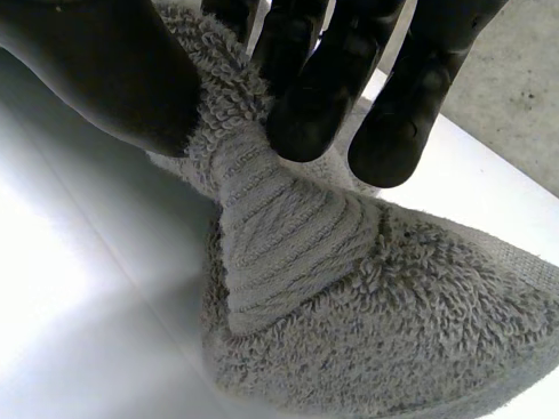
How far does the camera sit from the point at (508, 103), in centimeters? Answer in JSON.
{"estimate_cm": 58}

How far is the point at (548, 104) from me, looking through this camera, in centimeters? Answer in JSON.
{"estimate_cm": 55}

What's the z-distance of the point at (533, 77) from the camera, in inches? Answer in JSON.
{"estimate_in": 22}

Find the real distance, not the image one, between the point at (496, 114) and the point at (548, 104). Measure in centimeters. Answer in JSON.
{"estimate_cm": 6}

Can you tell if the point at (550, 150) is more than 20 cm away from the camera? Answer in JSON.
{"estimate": true}

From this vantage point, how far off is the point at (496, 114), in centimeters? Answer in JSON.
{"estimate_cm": 59}

